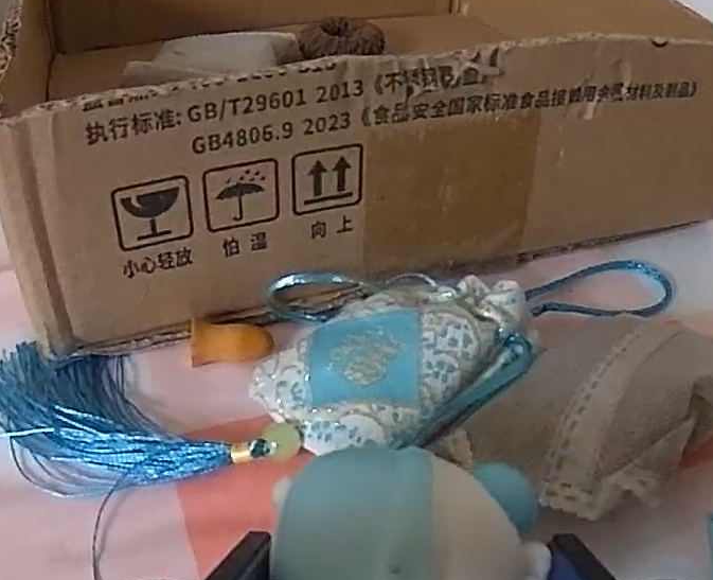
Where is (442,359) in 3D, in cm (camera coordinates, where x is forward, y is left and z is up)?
(19.6, -2.1, -1.7)

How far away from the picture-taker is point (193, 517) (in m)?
0.18

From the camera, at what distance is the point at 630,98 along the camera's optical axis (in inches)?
9.31

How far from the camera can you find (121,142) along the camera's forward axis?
0.612ft

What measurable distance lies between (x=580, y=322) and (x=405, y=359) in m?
0.07

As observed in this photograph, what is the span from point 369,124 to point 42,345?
0.11 metres

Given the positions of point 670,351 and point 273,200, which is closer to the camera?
point 670,351

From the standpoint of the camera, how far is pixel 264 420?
8.07 inches

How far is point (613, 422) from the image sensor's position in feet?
0.56

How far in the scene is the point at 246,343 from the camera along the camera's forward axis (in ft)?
0.72

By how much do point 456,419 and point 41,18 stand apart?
0.29m

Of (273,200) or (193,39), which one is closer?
(273,200)

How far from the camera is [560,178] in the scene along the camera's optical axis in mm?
246

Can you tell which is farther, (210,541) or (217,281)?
(217,281)

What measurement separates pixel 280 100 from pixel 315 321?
7.0 centimetres

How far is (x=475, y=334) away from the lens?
202mm

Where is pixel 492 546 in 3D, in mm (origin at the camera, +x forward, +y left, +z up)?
(126, -22, -43)
